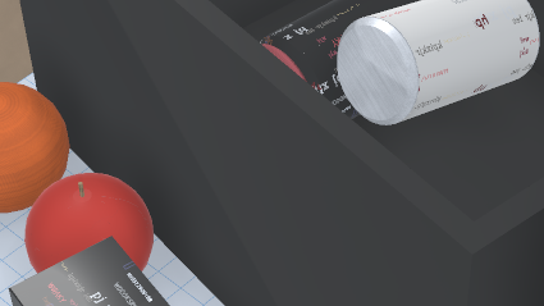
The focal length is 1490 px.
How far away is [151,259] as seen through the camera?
36.21 inches

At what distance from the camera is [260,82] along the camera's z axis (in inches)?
28.10

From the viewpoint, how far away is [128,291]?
0.80 metres

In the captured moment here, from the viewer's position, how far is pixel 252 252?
0.82 metres

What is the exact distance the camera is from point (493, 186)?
951mm

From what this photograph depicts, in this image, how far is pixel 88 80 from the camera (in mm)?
901

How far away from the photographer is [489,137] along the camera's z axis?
98.2 cm
